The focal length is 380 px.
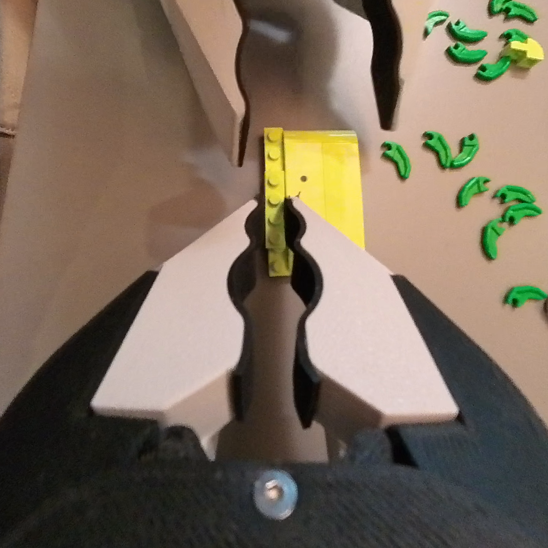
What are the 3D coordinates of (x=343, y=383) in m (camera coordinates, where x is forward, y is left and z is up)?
(0.071, -0.013, -0.019)

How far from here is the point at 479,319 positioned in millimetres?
170

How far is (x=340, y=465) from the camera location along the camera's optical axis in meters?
0.056

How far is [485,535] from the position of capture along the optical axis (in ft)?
0.164

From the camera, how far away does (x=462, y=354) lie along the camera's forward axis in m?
0.076

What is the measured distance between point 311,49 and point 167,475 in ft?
0.577

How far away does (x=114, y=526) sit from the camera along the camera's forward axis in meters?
0.051

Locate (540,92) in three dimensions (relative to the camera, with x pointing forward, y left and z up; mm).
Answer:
(173, -130, 89)

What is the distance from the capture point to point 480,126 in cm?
17.1

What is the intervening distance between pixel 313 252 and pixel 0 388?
0.138 metres

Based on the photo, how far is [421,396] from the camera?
0.069m

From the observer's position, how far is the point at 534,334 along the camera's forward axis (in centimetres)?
17.1

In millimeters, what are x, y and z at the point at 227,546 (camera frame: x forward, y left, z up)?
(49, 5, -32)

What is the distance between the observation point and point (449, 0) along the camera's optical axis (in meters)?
0.170
